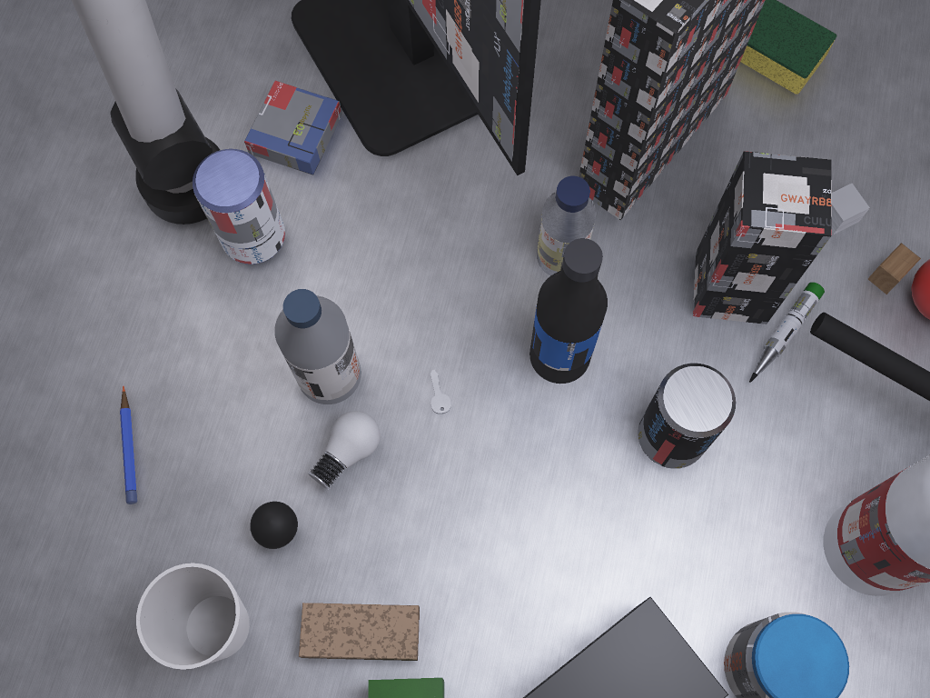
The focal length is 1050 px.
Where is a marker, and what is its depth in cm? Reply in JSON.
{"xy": [788, 326], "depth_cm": 101.9}
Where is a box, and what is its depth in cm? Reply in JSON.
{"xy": [762, 236], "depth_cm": 86.5}
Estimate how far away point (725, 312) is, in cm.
102.2
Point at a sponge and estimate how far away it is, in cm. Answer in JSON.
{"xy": [786, 45], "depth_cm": 110.5}
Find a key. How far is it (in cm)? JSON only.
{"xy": [439, 396], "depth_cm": 101.3}
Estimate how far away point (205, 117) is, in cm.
112.3
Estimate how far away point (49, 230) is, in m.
1.08
